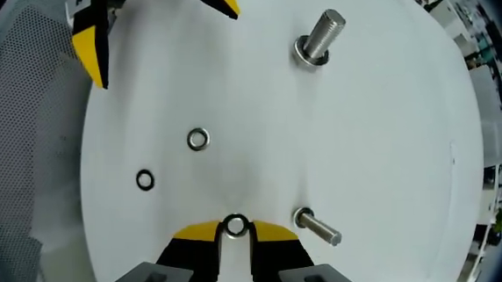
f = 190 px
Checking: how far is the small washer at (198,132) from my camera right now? Along the camera's viewing axis, the small washer at (198,132) is 15.2 cm out.
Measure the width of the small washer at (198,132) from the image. The small washer at (198,132) measures 1.9 cm across.
